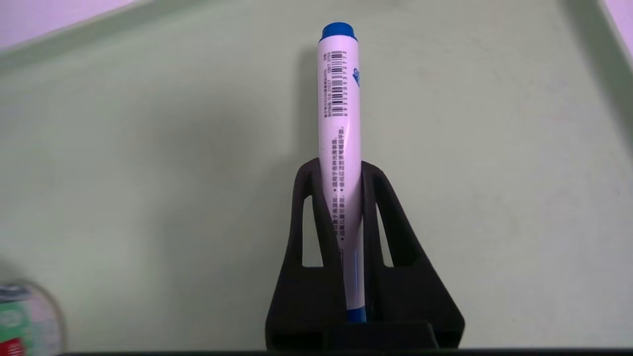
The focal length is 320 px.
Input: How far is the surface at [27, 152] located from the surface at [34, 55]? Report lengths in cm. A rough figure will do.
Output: 5 cm
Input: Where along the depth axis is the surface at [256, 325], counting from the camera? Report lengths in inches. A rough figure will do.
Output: 6 in
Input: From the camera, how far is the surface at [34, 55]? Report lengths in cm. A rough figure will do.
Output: 17 cm
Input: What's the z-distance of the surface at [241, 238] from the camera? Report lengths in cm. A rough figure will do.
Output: 15 cm
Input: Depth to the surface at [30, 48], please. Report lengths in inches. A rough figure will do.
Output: 7 in
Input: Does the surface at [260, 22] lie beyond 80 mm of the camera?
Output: yes
